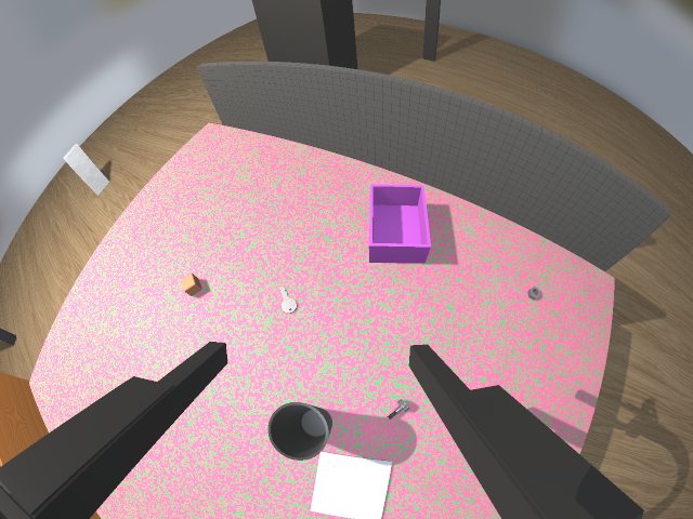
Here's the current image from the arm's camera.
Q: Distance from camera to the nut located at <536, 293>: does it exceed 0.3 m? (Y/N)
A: Y.
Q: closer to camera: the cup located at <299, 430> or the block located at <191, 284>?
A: The cup.
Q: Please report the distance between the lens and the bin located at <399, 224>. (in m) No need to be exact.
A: 0.48 m.
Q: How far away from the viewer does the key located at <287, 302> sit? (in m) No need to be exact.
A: 0.43 m.
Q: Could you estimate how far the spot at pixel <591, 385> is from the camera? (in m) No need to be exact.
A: 0.31 m.
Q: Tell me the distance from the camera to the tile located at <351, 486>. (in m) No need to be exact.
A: 0.30 m.
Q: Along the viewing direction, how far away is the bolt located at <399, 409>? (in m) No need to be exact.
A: 0.34 m.
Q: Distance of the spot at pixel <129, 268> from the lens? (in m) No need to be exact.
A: 0.50 m.
